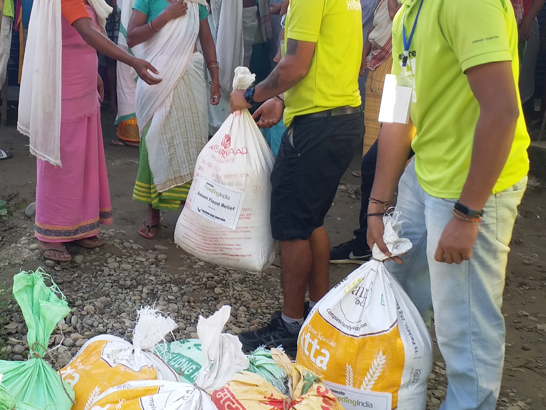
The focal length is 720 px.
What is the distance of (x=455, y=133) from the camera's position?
219 centimetres

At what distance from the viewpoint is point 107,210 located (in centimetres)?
405

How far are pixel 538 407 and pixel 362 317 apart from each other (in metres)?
1.13

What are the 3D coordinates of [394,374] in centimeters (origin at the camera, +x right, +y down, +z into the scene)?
(35, 50, 228)

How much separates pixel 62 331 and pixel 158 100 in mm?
1707

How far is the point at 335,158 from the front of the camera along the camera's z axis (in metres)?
3.03

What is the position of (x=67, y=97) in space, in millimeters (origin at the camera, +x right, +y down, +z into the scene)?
(-1088, -566, 3696)

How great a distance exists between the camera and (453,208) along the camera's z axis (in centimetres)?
220

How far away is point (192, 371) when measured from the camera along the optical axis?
8.02ft

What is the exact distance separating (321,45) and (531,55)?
4941 mm

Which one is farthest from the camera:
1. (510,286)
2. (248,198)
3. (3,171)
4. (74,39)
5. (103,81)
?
(103,81)

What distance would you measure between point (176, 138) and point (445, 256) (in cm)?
249

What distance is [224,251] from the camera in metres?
3.10

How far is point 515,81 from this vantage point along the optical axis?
6.96 ft

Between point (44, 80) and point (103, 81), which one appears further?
point (103, 81)

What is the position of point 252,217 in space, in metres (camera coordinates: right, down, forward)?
(-0.09, 0.05, 3.06)

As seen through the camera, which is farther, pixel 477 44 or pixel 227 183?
pixel 227 183

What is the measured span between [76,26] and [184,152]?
43.1 inches

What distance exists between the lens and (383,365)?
7.48 feet

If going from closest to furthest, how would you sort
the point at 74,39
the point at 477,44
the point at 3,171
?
the point at 477,44, the point at 74,39, the point at 3,171

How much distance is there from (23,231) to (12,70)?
4.13 m

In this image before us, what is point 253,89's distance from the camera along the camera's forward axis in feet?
10.3

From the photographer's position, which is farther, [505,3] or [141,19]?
[141,19]
